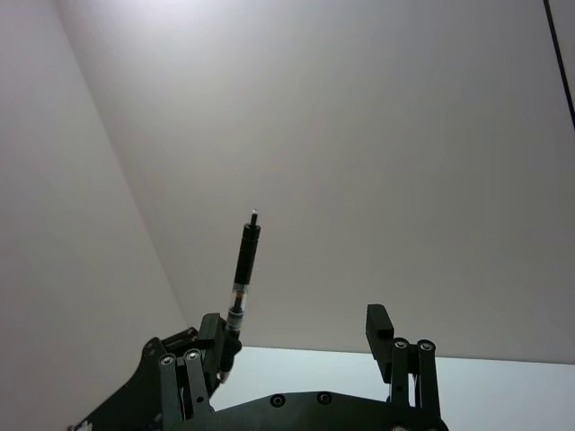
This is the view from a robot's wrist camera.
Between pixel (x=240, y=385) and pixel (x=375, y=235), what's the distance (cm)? Roughly 44.8 cm.
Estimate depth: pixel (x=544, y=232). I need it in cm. Maybe 46.5 cm.
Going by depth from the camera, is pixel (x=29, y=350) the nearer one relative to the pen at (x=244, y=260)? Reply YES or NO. NO
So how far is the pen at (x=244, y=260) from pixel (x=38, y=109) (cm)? Looks like 82.8 cm.
